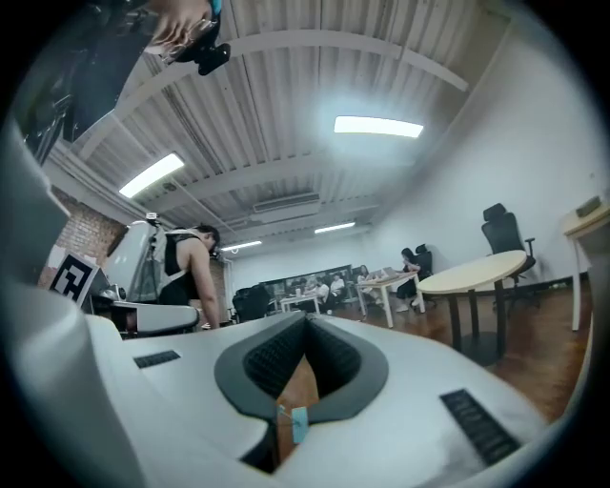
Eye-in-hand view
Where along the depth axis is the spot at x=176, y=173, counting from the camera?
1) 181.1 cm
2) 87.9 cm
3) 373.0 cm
1
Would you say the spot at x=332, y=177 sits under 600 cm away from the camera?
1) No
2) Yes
2
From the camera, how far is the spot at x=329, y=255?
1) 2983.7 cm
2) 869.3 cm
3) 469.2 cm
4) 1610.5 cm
3
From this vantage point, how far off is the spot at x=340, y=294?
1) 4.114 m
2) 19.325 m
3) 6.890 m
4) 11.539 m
1
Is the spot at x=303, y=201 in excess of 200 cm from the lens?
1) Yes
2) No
1
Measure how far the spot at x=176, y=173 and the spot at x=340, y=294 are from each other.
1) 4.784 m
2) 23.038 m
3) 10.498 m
1
